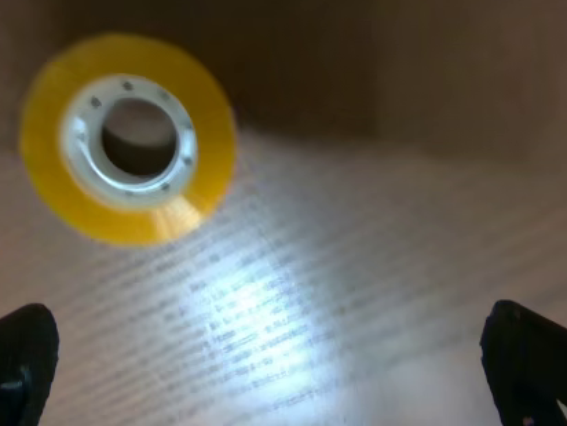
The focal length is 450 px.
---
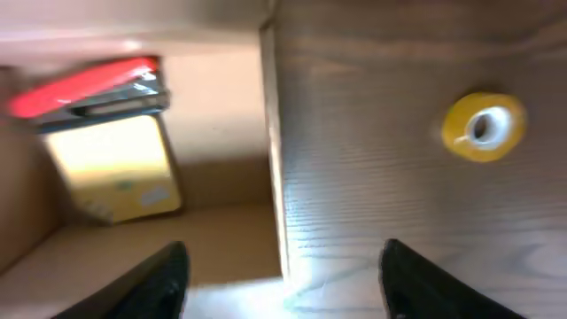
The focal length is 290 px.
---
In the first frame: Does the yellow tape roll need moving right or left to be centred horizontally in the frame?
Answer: right
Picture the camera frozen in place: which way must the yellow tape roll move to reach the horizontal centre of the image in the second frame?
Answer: left
